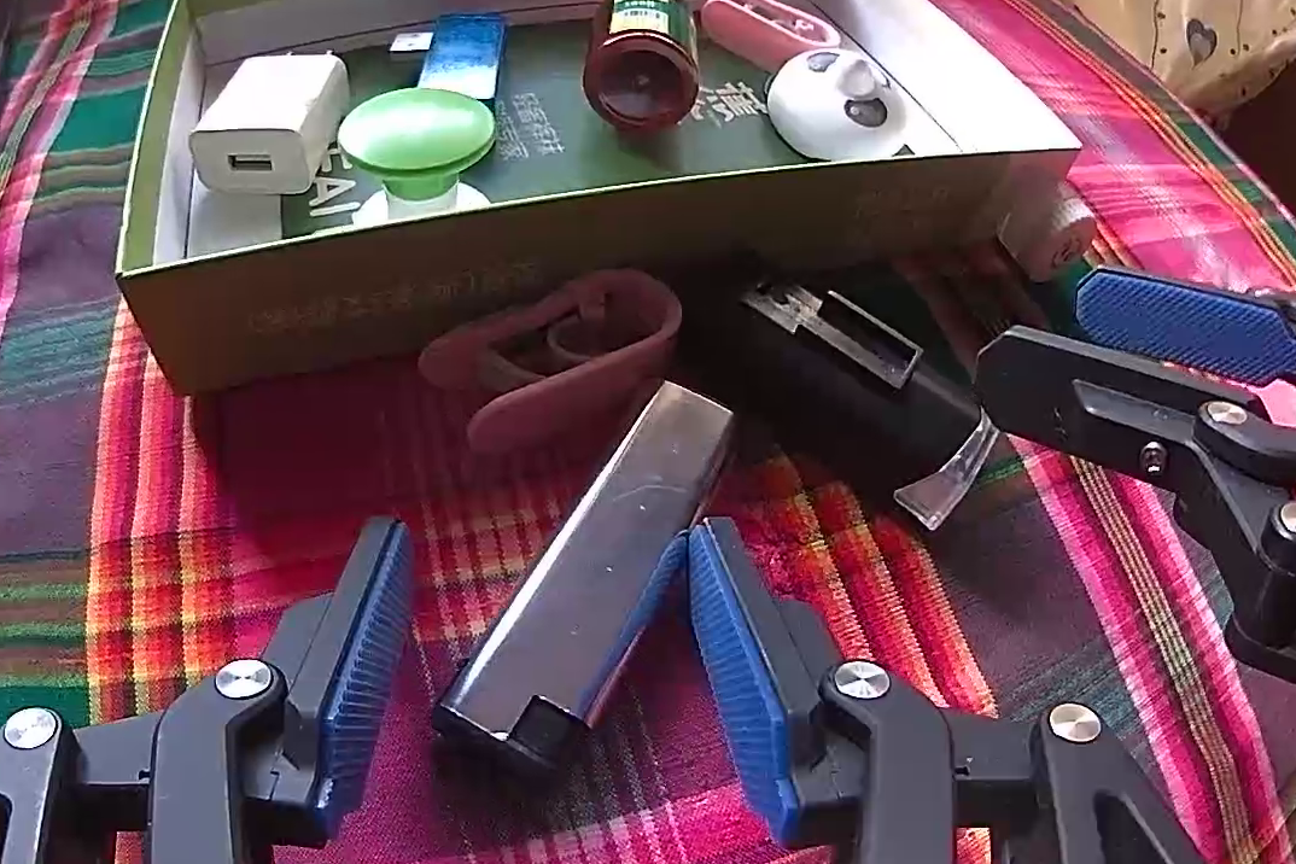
In 'from the camera, the silver metal bar located at (589, 590) is on the ___ of the black torch located at (836, 372)', which option is incorrect, left or right?
A) left
B) right
B)
Suppose the picture is spun 180°: on which side of the pink clip located at (559, 355) does the black torch located at (836, 372) land, right or left?
A) right
B) left
B)
With pixel rows counted downward from the top edge, which has the smaller row number, the silver metal bar located at (589, 590) or the pink clip located at (559, 355)?
A) the pink clip
B) the silver metal bar
A)
